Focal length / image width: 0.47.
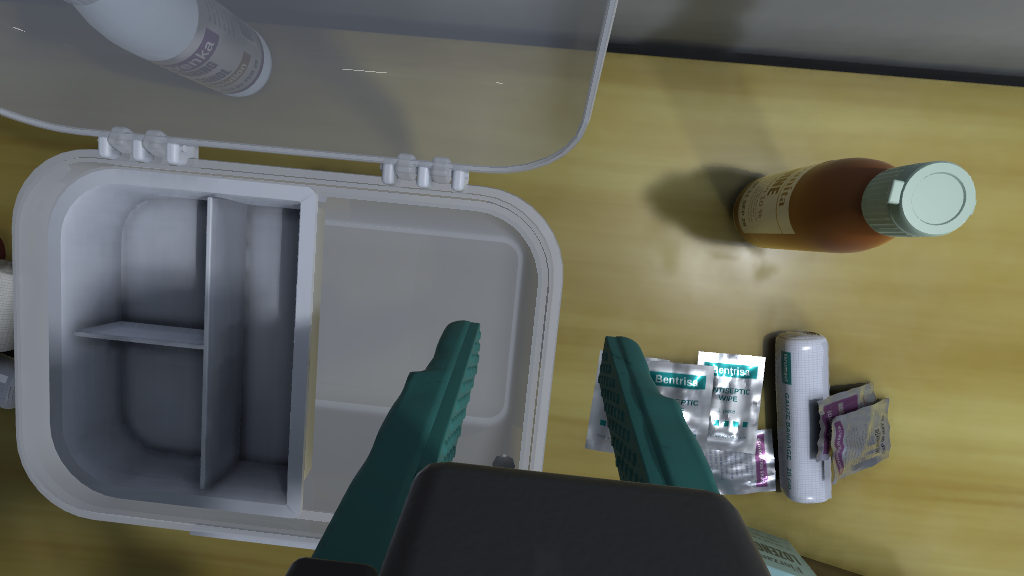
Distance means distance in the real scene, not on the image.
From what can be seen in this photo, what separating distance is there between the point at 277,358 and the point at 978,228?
39.5cm

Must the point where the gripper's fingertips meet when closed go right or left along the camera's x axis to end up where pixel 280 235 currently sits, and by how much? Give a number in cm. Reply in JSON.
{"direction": "left", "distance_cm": 12.0}

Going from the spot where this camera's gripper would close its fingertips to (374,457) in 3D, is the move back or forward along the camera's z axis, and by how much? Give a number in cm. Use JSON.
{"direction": "back", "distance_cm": 7.1}

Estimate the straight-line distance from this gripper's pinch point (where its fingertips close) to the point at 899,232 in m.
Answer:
0.136

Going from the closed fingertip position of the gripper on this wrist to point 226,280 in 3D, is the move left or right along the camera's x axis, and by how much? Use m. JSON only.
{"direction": "left", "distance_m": 0.138}

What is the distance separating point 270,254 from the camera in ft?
0.779

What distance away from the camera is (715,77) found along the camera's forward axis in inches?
11.26

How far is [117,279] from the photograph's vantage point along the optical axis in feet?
0.784

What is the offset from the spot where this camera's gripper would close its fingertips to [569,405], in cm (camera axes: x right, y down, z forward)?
(2.7, 5.2, 14.5)

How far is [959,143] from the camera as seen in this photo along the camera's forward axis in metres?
0.284

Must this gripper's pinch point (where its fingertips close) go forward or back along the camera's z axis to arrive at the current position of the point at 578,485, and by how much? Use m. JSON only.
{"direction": "back", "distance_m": 0.120}

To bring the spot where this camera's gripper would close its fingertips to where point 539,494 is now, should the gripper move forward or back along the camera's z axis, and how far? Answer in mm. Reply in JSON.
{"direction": "back", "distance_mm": 122}

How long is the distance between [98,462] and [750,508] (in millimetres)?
357

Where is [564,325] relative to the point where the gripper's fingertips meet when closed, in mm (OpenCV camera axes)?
(23, 2, 139)

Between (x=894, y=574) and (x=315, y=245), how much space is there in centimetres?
39.6

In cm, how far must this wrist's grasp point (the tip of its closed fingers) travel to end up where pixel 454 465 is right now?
12.0

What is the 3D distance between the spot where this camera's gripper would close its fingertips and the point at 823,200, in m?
0.138

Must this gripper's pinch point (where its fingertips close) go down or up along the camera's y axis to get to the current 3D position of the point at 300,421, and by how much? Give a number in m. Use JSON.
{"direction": "down", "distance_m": 0.037}

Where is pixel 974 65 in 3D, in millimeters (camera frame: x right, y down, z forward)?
(258, -124, 277)

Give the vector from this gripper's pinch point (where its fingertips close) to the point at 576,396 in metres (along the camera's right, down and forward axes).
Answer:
(0.031, 0.047, 0.144)
